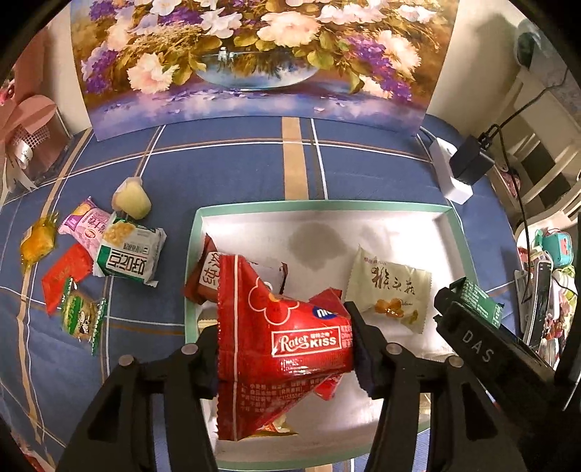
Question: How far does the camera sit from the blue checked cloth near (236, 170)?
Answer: 24.8 cm

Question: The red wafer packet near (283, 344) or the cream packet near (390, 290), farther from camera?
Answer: The cream packet

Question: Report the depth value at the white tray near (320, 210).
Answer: 21.3 cm

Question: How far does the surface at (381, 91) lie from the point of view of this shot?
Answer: 25.5 cm

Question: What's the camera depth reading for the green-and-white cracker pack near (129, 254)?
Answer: 16.9 cm

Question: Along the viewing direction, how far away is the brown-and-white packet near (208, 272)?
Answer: 17.1 cm

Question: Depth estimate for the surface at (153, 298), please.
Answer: 18.3 cm

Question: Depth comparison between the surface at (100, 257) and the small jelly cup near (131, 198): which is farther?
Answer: The small jelly cup near (131, 198)

